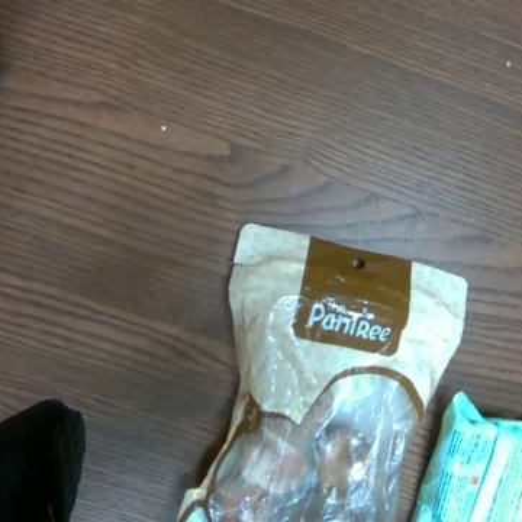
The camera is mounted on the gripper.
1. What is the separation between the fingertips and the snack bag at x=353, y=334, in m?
0.19 metres
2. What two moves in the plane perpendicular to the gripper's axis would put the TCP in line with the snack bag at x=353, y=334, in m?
right: 0.03 metres, down: 0.09 metres
